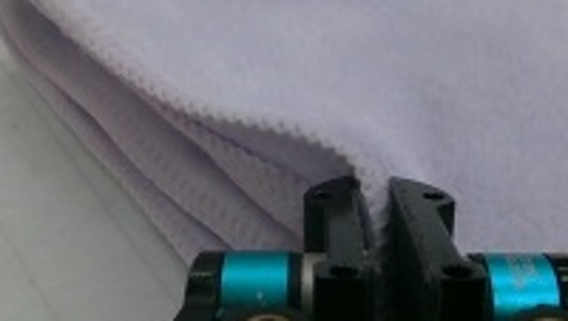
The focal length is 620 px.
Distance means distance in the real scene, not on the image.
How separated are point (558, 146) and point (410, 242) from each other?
8.7cm

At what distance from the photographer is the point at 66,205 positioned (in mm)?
135

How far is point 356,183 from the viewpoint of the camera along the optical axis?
102mm

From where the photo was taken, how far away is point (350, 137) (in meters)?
0.11

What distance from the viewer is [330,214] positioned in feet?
0.30

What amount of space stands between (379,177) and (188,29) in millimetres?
66

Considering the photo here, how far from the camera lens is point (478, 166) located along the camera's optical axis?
0.466ft

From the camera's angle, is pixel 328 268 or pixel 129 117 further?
pixel 129 117

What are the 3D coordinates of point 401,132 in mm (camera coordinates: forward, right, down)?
(142, 27, -6)

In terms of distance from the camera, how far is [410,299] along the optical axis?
8.5 cm

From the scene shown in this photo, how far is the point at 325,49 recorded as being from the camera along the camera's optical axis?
163 millimetres

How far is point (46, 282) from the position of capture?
0.404 ft

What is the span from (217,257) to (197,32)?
7.5cm

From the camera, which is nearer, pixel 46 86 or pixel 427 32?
pixel 46 86

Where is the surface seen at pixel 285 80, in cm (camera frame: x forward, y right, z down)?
(14.2, 0.1, -1.8)

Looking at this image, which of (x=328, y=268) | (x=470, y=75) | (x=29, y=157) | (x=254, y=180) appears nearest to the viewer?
(x=328, y=268)

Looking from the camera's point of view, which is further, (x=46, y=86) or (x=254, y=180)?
(x=46, y=86)

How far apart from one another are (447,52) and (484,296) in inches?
4.25

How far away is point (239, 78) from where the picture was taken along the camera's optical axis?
0.442ft

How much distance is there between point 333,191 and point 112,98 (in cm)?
5.3

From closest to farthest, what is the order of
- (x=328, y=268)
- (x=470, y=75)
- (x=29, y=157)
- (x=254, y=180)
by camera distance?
(x=328, y=268)
(x=254, y=180)
(x=29, y=157)
(x=470, y=75)

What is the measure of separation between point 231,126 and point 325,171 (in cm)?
1.8

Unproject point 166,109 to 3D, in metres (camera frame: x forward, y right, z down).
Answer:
(0.110, -0.020, -0.009)
